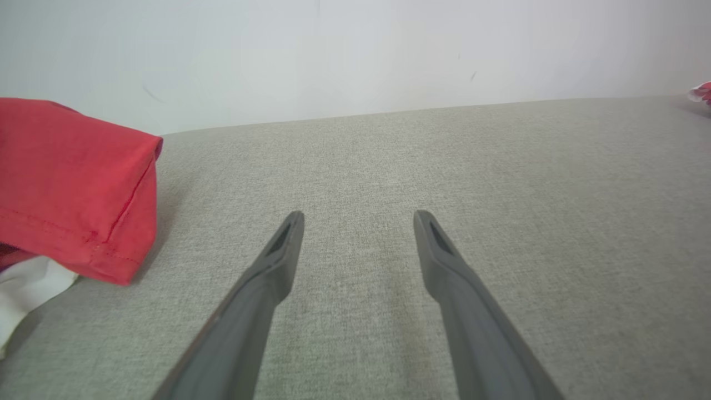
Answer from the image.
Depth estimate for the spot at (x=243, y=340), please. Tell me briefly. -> Around 6.2 cm.
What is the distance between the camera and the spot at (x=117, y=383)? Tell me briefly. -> Looks like 11.8 cm.
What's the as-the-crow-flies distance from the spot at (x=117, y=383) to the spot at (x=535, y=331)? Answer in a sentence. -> That's roughly 19.9 cm.
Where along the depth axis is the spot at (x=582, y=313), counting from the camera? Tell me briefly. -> Estimated at 12.8 cm.
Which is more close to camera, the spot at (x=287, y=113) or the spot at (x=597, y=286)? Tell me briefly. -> The spot at (x=597, y=286).
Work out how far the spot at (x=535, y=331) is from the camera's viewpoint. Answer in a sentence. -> It's 12.3 cm away.
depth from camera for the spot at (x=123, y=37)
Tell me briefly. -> 40.5 cm.
